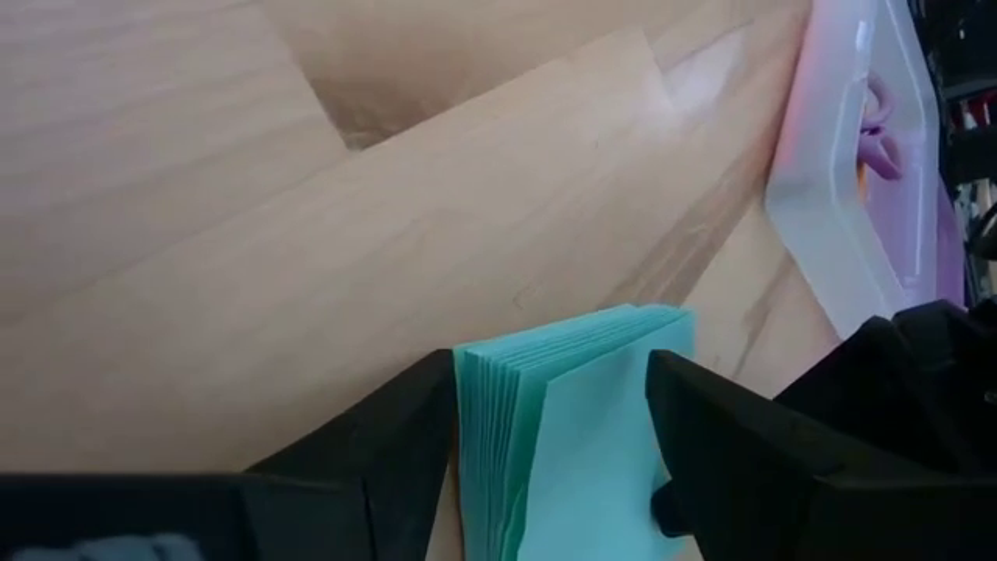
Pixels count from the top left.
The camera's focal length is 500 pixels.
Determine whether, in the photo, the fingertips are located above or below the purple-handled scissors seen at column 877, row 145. The fingertips appear below the purple-handled scissors seen at column 877, row 145 in the photo.
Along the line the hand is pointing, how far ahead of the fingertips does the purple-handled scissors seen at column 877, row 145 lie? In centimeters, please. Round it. About 23 centimeters along the axis.
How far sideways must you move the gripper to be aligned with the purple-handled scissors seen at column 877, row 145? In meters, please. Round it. It comes to 0.22 meters right.
